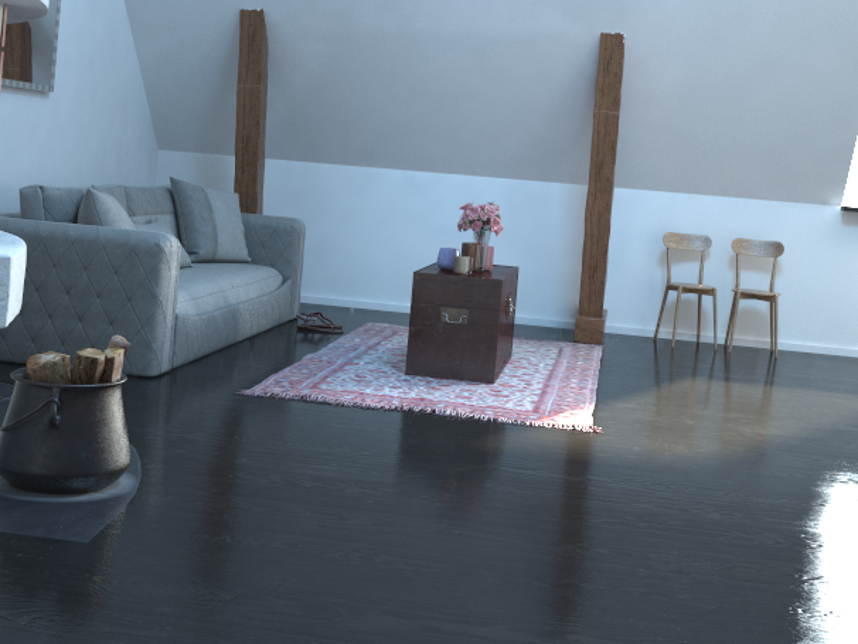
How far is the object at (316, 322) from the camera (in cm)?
717.8
